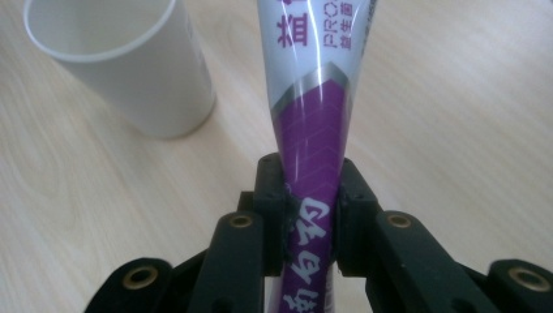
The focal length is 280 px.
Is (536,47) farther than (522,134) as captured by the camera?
Yes

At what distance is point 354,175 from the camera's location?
0.085 m

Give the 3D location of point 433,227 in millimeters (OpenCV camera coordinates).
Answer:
(107, 49, 192)

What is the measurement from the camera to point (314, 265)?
0.073 m

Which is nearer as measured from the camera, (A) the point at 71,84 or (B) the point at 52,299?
(B) the point at 52,299

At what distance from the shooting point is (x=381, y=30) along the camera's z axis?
250 millimetres

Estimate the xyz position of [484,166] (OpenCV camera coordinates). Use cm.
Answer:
(15.2, 0.7, 20.4)

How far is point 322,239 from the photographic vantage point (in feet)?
0.248

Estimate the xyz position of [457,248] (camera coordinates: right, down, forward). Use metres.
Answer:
(0.120, 0.061, 0.187)

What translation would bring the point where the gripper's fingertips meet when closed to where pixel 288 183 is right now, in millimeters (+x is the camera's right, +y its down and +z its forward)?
(-5, 1, -33)

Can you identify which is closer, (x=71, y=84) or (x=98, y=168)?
(x=98, y=168)

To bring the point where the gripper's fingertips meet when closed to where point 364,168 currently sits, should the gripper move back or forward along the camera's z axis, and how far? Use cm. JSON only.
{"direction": "forward", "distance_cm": 9.5}

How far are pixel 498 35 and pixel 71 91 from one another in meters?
0.371

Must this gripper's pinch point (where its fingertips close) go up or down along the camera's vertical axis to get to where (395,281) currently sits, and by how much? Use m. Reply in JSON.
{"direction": "down", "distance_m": 0.018}

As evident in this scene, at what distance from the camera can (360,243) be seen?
0.247 ft

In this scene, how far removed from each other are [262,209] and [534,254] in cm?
21.0

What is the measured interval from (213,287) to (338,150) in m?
0.047

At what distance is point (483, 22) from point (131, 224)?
335 mm

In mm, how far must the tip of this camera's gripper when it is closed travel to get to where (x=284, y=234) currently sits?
38

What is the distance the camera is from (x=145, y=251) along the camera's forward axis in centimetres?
19.4

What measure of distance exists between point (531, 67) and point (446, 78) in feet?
0.231

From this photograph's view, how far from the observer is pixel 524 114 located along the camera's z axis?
0.217 m

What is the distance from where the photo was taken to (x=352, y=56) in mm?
78

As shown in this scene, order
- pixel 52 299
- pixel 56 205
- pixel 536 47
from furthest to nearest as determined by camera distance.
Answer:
pixel 536 47
pixel 56 205
pixel 52 299

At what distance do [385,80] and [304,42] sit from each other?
0.181 m

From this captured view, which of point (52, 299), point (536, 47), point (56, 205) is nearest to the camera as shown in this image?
point (52, 299)

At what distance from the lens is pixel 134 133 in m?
0.225
